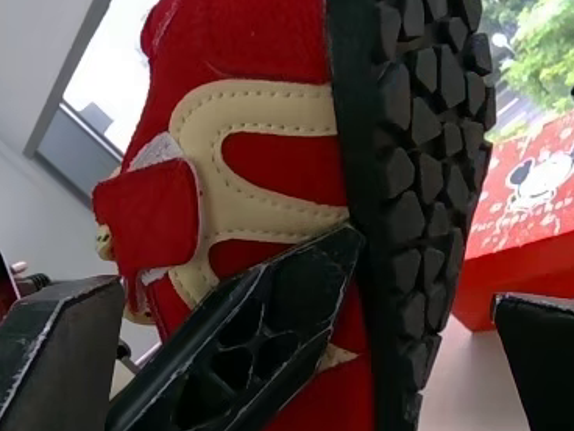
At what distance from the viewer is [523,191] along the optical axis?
0.492 meters

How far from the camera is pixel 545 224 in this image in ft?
1.421

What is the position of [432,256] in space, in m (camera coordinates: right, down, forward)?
(0.030, 0.009, 0.126)

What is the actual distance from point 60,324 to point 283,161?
0.190 ft

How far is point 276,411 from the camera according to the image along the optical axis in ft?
0.347

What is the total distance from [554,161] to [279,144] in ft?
1.410

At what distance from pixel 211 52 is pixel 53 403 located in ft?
0.250

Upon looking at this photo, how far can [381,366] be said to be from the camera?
0.120 m

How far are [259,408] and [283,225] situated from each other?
36mm

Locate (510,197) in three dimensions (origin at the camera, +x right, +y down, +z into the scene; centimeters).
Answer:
(17.7, -1.3, 49.8)

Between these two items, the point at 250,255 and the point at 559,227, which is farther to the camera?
the point at 559,227

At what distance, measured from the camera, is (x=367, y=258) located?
11.8cm

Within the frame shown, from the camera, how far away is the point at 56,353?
0.070 m

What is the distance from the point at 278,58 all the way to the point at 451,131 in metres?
0.039

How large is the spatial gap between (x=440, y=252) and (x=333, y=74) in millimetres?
43

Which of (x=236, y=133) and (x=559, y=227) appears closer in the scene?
(x=236, y=133)

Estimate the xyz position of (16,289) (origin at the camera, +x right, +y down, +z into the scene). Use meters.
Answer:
(-0.080, 0.022, 0.177)

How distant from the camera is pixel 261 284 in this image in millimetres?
113

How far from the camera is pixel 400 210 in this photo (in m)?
0.116

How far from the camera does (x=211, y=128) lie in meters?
0.121
